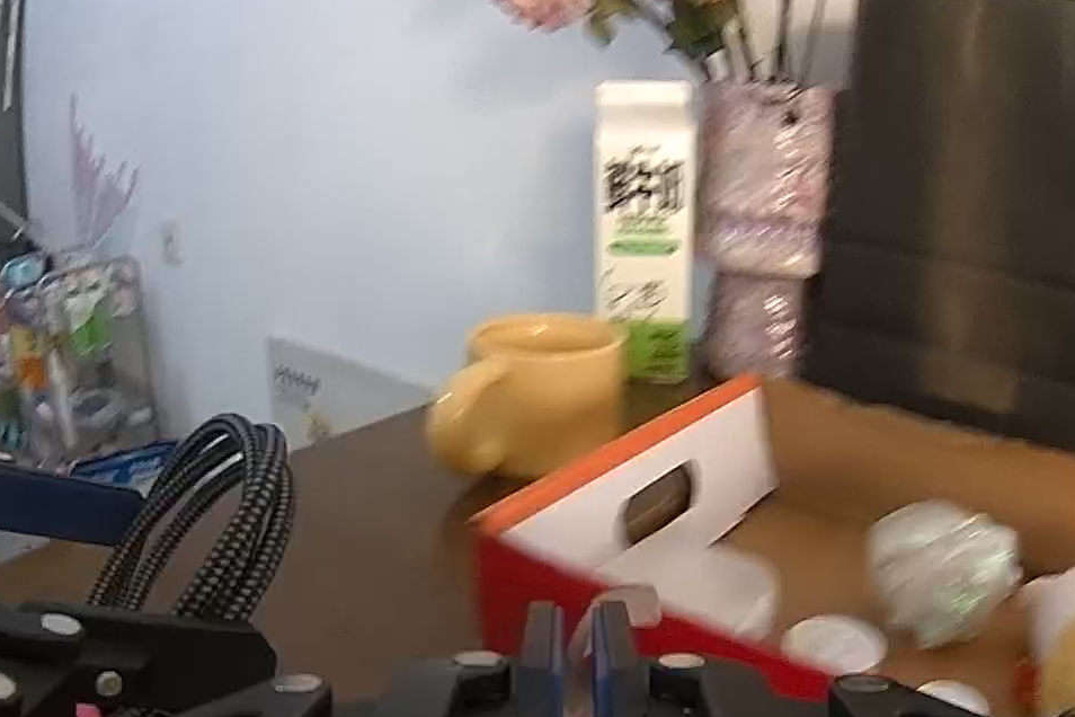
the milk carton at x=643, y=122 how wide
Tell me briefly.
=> Looks like 74 mm.
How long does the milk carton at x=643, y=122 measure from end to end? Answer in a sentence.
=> It comes to about 237 mm.
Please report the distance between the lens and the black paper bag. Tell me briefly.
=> Looks like 510 mm.
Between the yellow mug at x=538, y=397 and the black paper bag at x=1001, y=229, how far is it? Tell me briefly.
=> Approximately 336 mm.
